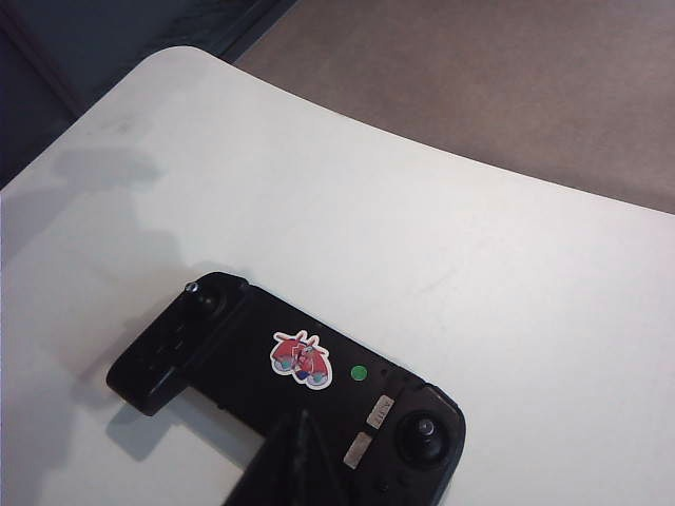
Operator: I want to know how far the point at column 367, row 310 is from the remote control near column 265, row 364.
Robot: Around 8.4 cm.
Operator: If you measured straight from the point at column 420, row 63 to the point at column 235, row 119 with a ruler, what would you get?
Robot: I'd say 106.8 cm.
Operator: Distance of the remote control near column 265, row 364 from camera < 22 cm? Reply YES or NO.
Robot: NO.
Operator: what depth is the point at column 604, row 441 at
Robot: 28.4 cm from the camera.
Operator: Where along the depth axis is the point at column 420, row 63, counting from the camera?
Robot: That's 139.9 cm.
